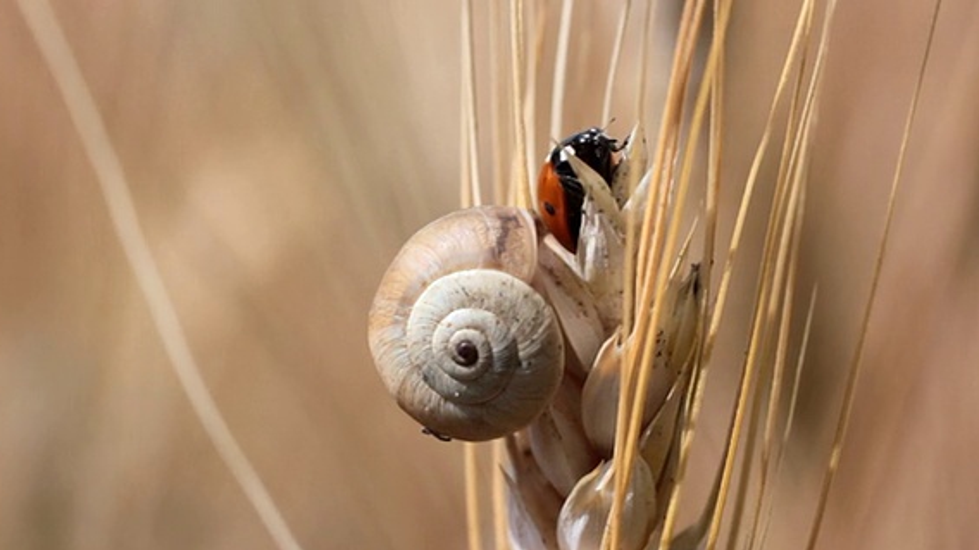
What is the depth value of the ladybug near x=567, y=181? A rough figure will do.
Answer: About 102 millimeters.
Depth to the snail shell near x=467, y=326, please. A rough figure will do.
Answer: About 95 millimeters.
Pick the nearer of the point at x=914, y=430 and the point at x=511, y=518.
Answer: The point at x=511, y=518.
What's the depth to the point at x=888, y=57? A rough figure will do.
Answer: About 125 millimeters.
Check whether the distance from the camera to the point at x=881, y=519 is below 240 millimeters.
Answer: Yes.
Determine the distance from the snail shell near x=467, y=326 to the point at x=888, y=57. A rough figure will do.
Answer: About 47 millimeters.
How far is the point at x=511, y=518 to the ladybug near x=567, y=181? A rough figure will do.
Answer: About 21 millimeters.
